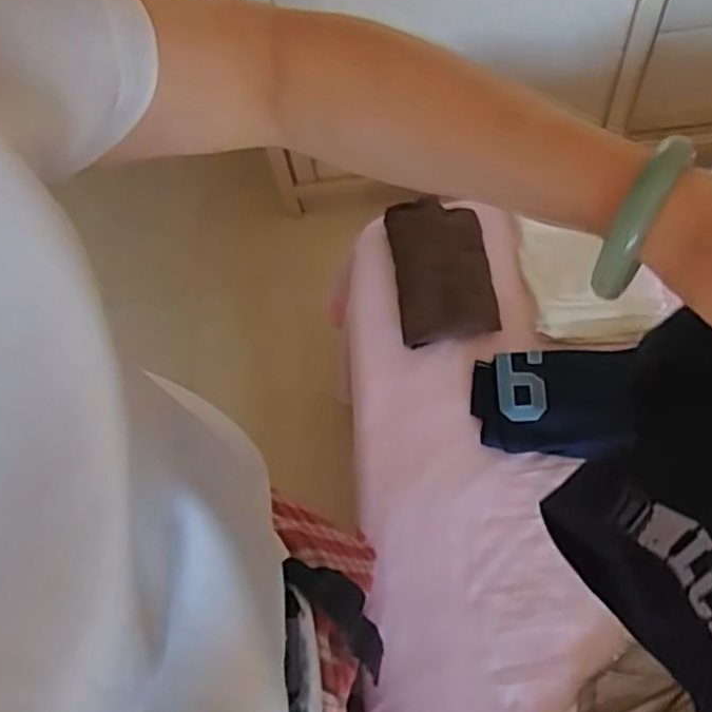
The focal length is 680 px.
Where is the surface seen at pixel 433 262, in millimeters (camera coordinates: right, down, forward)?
(115, -141, 1012)

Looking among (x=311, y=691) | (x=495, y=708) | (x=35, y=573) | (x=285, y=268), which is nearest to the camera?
(x=35, y=573)

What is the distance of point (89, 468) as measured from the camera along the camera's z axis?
0.208 metres

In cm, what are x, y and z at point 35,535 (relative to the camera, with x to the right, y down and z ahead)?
(-9.2, 5.1, 19.9)

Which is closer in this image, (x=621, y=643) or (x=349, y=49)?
(x=349, y=49)

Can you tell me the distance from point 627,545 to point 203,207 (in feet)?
4.594

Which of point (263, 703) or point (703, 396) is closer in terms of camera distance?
point (263, 703)

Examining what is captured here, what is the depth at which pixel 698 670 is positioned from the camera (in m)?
0.583

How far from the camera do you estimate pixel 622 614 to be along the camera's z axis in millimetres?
631

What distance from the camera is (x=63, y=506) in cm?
20.4

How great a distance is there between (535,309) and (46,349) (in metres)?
0.887

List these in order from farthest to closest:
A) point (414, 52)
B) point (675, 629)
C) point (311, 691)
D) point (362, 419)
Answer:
point (362, 419) → point (675, 629) → point (311, 691) → point (414, 52)

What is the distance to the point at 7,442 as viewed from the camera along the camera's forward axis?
20.3cm

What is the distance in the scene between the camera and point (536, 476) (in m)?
0.908

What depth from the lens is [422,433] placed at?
37.38 inches

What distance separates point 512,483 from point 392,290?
346 mm

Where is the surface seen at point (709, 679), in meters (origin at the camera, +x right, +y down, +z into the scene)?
(0.291, 0.266, 0.578)

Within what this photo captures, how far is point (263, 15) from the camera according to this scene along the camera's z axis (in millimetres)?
317

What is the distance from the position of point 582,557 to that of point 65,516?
1.783 feet

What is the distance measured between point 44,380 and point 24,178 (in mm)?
62

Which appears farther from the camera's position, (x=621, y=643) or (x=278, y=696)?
(x=621, y=643)

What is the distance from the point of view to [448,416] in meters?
0.952

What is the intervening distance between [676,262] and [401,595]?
0.714 meters
